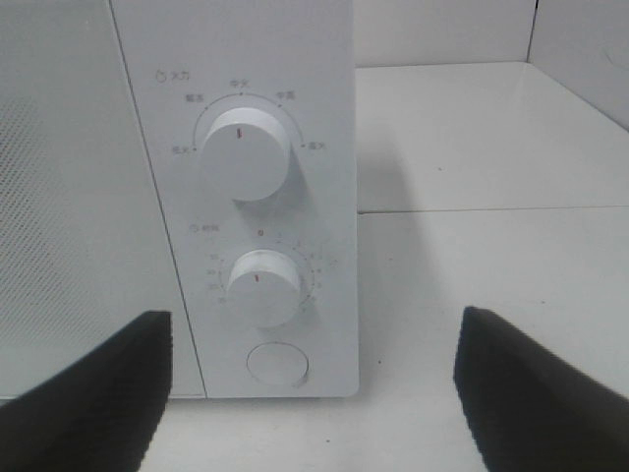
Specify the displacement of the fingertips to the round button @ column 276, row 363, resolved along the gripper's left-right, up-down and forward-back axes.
Left: 19 mm / down: 107 mm / forward: 134 mm.
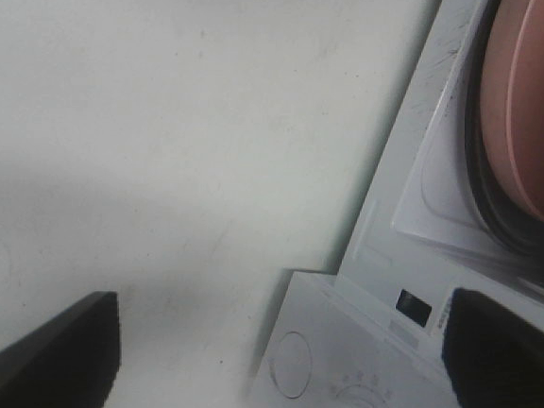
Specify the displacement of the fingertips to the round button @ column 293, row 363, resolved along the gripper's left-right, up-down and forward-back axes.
Right: 8 mm / down: 109 mm / forward: 117 mm.
